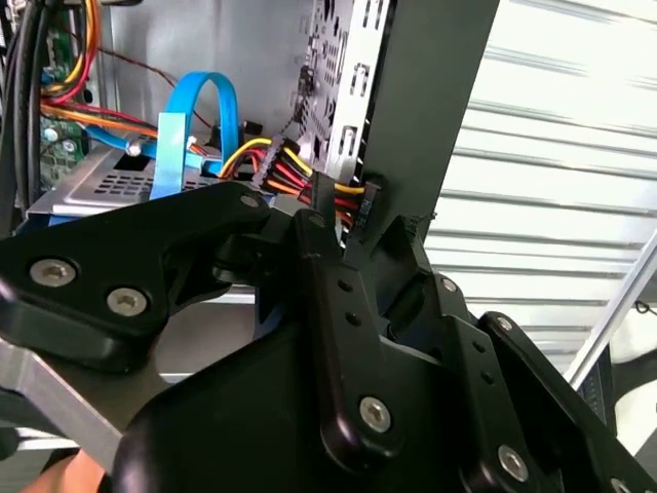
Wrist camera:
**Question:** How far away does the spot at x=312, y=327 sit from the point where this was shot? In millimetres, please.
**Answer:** 80

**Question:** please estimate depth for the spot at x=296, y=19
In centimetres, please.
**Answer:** 27

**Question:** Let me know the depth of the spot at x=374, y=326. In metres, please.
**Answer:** 0.08

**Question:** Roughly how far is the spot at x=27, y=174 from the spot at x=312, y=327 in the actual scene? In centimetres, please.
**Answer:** 21

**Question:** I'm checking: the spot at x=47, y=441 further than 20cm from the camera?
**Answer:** Yep.

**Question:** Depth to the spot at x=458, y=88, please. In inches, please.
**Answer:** 6

